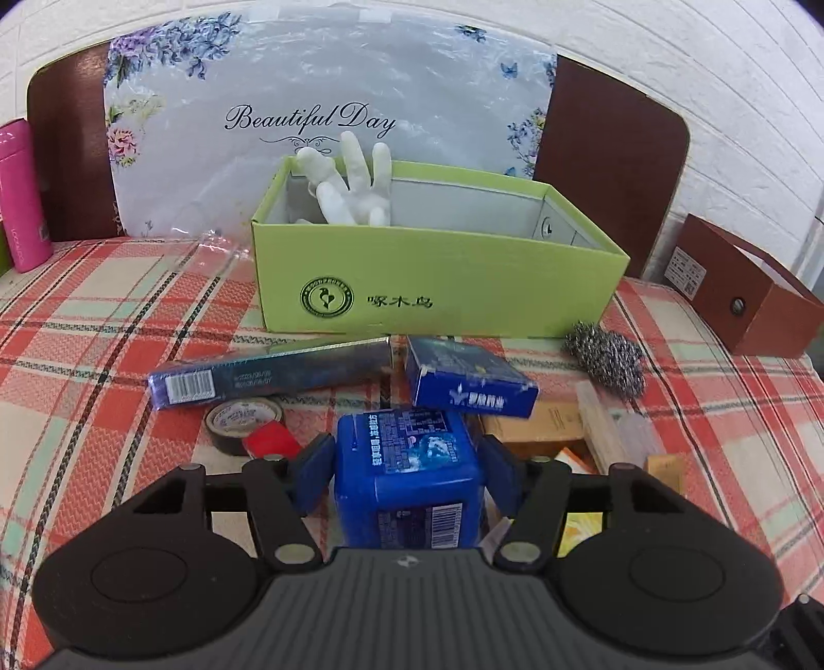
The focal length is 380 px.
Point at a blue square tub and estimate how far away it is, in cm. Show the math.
Pixel: (407, 485)
Edge pixels: (333, 478), (482, 478)
Span in pixels = 482 - 333 = 149 px
Actual span: about 5.1 cm
Distance from the camera = focal length * actual span / span in pixels = 380 * 5.1 / 149 = 13.0 cm
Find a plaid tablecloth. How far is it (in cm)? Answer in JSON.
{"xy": [103, 330], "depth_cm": 23.8}
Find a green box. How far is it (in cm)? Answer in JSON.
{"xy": [438, 279], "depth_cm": 25.3}
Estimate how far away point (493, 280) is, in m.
0.258
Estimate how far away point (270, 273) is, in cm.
23.1
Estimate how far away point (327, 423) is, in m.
0.219
